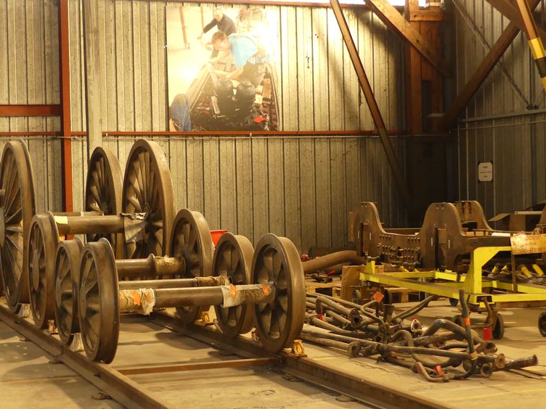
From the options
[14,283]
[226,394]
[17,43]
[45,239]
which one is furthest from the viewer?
[17,43]

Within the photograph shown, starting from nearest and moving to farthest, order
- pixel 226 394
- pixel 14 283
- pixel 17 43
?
pixel 226 394, pixel 14 283, pixel 17 43

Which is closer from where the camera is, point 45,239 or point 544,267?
point 45,239

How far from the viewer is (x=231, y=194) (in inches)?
668

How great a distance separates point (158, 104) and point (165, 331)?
724 cm

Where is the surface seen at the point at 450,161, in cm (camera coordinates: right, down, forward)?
(358, -87, 1791)

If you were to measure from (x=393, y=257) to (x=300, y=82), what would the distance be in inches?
273

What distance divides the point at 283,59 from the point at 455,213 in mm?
8217

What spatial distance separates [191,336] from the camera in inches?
376

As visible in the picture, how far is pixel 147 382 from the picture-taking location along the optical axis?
23.8 ft

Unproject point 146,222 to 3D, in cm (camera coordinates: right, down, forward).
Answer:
(-153, 22, 1067)

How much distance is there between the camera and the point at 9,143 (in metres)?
10.9

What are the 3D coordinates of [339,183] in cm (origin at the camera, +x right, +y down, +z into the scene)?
(133, -41, 1773)

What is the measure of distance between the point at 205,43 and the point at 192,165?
234 cm

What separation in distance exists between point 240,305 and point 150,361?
1.01 m

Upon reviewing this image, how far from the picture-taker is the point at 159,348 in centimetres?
899

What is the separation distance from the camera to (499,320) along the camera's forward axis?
9439mm

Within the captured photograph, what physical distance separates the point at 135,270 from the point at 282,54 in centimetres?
905

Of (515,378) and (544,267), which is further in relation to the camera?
(544,267)

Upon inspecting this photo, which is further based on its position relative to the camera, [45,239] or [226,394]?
[45,239]

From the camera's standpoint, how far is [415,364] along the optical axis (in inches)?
298

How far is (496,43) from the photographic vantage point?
622 inches

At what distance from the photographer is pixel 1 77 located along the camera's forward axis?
51.6 feet
